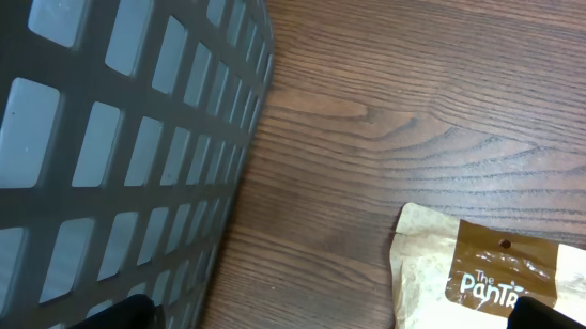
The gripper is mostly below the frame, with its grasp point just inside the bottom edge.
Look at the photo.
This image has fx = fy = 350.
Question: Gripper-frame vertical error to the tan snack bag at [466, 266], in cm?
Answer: down: 7.9 cm

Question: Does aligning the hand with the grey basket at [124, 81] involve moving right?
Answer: no

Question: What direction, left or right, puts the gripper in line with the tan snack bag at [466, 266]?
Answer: right

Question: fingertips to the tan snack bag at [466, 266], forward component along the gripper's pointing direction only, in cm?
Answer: 12.3 cm

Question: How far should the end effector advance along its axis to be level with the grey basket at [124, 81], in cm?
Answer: 4.6 cm

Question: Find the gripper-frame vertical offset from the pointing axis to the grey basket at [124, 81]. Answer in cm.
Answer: up: 5.6 cm

